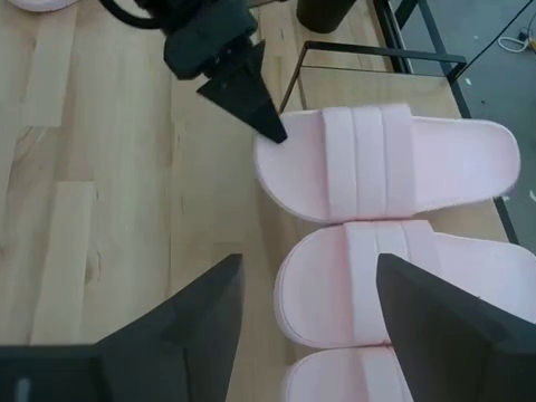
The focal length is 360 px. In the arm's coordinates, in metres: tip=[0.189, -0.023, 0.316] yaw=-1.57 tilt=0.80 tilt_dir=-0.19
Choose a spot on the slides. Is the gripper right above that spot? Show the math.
Slides: pixel (312, 324)
Where the gripper would land: (235, 340)
Gap right in the picture: about 0.042 m
Gap up in the picture: about 0.000 m
Picture right, in the arm's axes = (cos(yaw), sin(yaw)) = (cos(-1.57), sin(-1.57)) = (0.001, -1.000)
Picture up, in the arm's axes = (-sin(yaw), cos(yaw)) = (1.000, 0.001)
Move = gap right * picture right + gap up * picture up = 0.042 * (0.001, -1.000) + 0.000 * (1.000, 0.001) = (0.000, -0.042) m
Goal = tip + move = (0.189, -0.023) + (0.000, -0.042) = (0.189, -0.065) m
Distance to move = sqrt(0.000^2 + (-0.042)^2) = 0.042 m
Lined up (within 0.02 m)? 0.042 >= 0.02, so no
